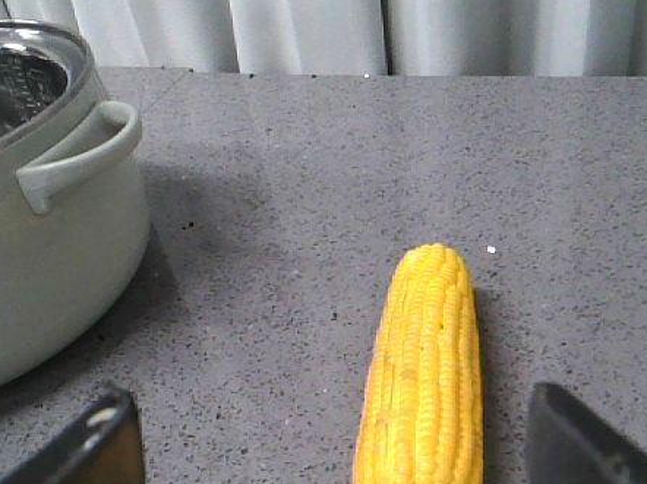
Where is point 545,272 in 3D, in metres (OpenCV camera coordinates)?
(0.127, 0.018, 0.409)

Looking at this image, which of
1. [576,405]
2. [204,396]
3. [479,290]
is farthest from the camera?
[479,290]

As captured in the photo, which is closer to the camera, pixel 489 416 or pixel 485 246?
pixel 489 416

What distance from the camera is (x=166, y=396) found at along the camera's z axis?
37.0cm

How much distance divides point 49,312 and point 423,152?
29.2 cm

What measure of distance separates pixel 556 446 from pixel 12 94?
0.46 m

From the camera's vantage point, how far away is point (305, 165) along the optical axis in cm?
54.4

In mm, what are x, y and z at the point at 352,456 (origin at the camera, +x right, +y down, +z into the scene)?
(13, 98, 327)

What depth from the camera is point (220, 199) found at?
0.52 metres

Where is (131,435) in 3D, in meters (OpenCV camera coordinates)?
(-0.027, 0.027, 0.101)

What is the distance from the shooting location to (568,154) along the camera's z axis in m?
0.51

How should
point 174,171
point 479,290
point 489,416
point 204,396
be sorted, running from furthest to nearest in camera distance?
1. point 174,171
2. point 479,290
3. point 204,396
4. point 489,416

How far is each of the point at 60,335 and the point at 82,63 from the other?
0.493 ft

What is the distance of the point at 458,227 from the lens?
45.5cm

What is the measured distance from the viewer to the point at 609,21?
60.6 centimetres

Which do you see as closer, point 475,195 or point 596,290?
point 596,290

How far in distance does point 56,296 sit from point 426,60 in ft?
1.37

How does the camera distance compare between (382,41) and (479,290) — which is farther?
(382,41)

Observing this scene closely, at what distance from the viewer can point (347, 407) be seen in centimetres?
35.0

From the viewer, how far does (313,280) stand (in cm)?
43.3

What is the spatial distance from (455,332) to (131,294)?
8.50 inches

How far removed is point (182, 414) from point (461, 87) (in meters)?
0.39

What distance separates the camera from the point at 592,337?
36.6 centimetres
